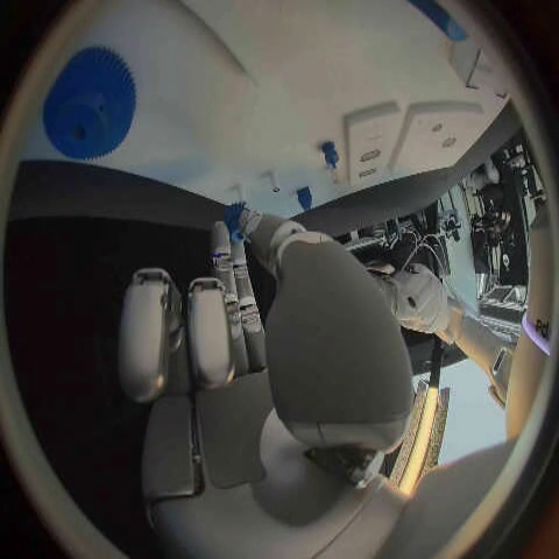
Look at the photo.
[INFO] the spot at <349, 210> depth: 34.5 centimetres
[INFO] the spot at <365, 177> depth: 19.1 centimetres
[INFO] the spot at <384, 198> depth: 29.5 centimetres
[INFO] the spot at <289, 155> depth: 14.2 centimetres
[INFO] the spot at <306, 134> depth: 11.7 centimetres
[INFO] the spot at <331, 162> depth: 13.8 centimetres
